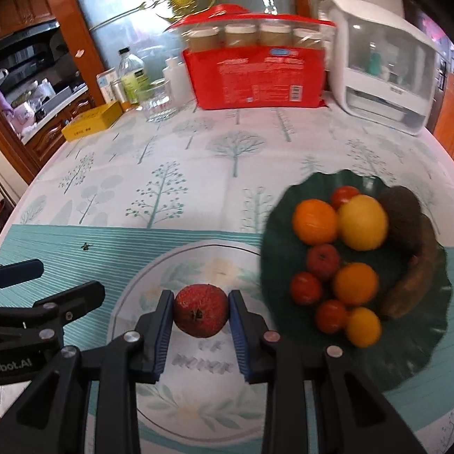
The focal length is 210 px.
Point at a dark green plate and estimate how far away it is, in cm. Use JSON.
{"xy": [284, 210], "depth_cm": 20.2}
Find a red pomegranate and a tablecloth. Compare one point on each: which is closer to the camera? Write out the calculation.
Red pomegranate: pixel (200, 310), depth ~ 10.5 cm
Tablecloth: pixel (165, 168), depth ~ 31.5 cm
Compare the depths: 10.5 < 31.5
Closer to the camera: red pomegranate
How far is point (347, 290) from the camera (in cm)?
13.7
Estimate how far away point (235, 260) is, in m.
0.210
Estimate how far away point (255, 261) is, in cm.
20.5
